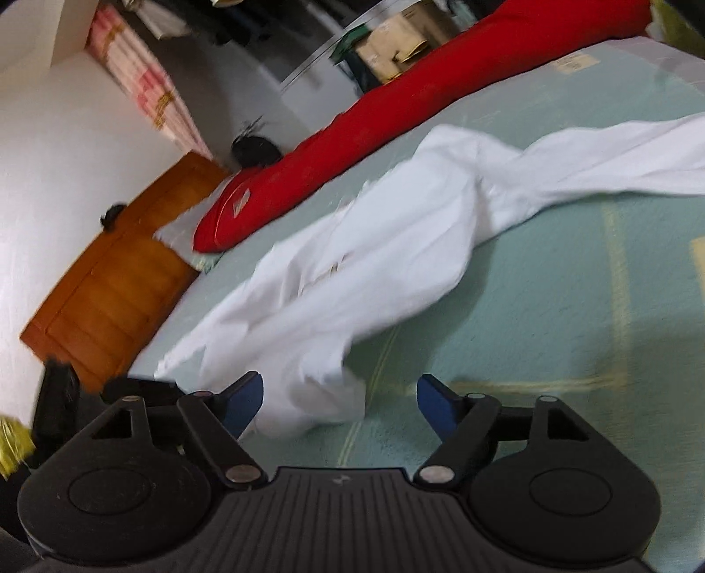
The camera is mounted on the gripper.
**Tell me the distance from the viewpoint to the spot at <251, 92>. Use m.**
2.172 m.

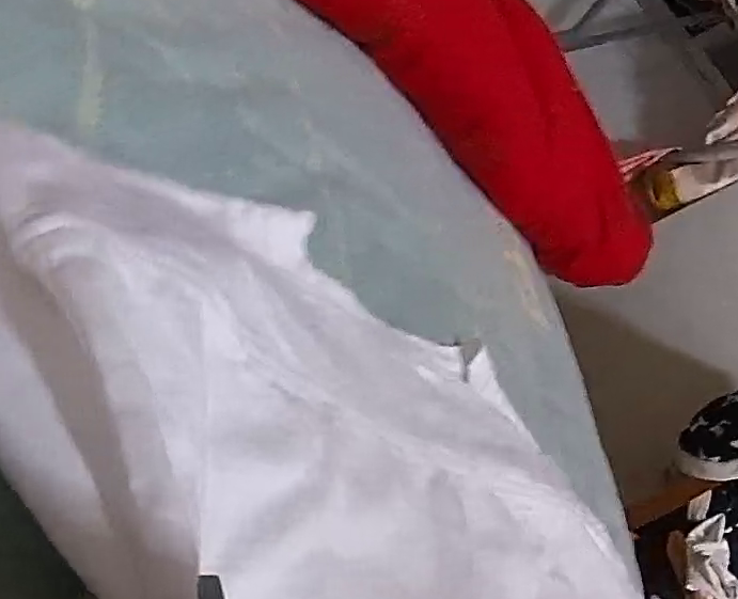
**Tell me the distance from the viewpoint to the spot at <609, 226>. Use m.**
0.930 m.

